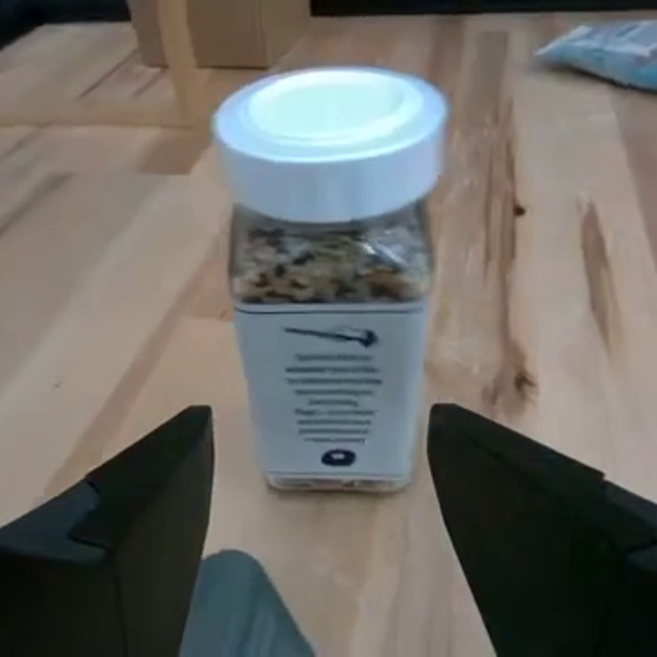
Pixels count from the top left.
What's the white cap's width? Roughly 0.042 metres.
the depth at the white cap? Estimated at 0.111 metres.
